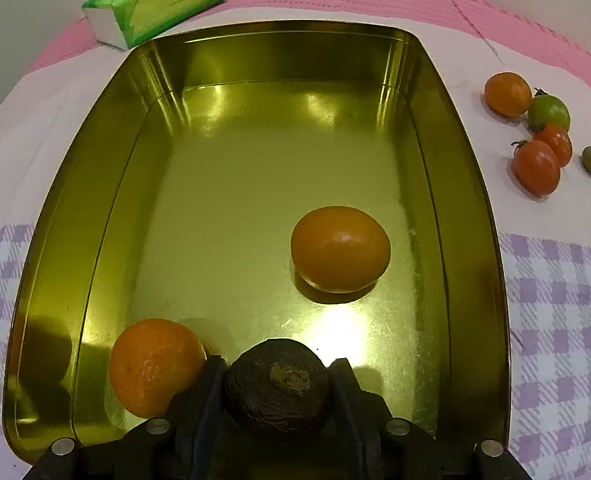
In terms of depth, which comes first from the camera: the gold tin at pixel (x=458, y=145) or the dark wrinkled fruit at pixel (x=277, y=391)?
dark wrinkled fruit

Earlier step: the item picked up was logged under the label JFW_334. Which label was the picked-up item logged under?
JFW_334

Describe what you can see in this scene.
A shiny gold-coloured pan holds two orange fruits and a dark, wrinkled round item that sits between the black gripper fingers. Several small tomato-like fruits in red, orange and green lie outside the pan on the right. Part of a bright green object shows at the top left.

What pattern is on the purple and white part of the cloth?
Checked

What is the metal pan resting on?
It is resting on a table covered with a cloth.

